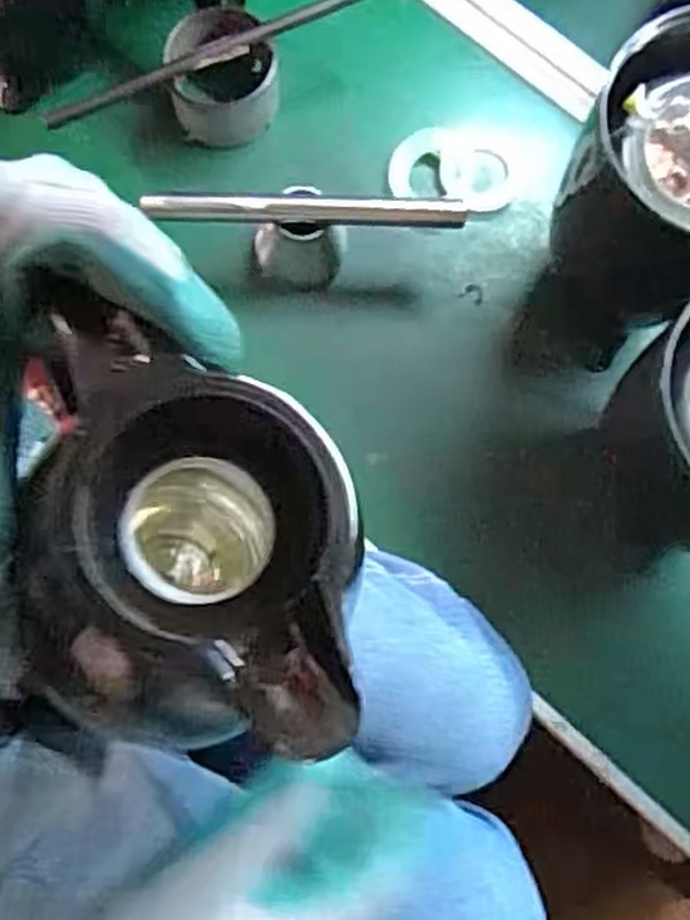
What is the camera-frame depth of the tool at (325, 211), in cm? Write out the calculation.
Edges: (139, 207), (471, 211)
Actual size across the view ≈ 21.0 cm
Size in the image = √((471 - 139)² + (211 - 207)²) = 332 px
Focal length ≈ 880 px
Distance = focal length · actual size / size in the image = 880 · 21.0 / 332 = 55.7 cm
